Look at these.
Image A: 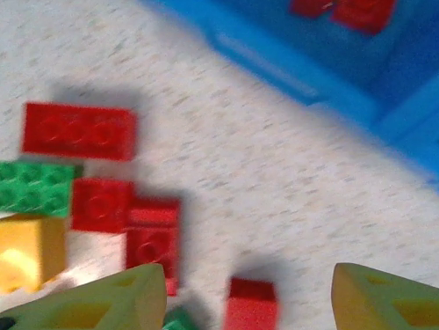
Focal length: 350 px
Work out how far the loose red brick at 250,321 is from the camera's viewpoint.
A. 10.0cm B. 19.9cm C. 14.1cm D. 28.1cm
B.

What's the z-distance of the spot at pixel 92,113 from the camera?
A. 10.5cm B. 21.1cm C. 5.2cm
B.

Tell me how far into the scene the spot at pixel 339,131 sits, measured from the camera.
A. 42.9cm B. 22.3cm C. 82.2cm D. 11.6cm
B.

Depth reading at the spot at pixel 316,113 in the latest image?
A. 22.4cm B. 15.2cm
A.

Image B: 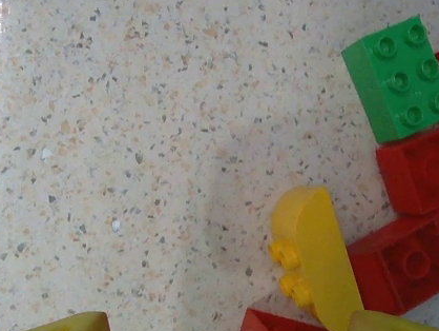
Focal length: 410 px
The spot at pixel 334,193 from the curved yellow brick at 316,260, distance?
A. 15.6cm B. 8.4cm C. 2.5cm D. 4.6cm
D.

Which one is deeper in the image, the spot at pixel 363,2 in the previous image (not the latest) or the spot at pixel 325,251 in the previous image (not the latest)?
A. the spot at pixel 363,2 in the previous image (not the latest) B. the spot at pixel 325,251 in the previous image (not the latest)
B.

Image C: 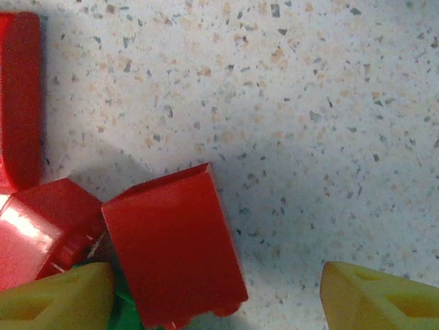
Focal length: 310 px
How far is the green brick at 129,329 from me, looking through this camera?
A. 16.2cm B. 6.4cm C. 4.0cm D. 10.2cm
D.

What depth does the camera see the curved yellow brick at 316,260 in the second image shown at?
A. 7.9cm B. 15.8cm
B.

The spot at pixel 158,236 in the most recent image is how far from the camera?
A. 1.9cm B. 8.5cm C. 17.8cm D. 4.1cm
B.

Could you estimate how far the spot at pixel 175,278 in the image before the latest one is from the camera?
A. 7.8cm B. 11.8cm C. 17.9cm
C.

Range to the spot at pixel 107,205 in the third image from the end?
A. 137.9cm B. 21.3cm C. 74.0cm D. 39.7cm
B.

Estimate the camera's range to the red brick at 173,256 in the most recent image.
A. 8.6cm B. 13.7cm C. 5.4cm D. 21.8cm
A.

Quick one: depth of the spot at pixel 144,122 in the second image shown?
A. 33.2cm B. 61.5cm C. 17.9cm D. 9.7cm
C.

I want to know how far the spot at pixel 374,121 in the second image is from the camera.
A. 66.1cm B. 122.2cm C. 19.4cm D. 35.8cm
C.

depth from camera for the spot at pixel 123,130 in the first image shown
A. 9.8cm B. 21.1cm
B.

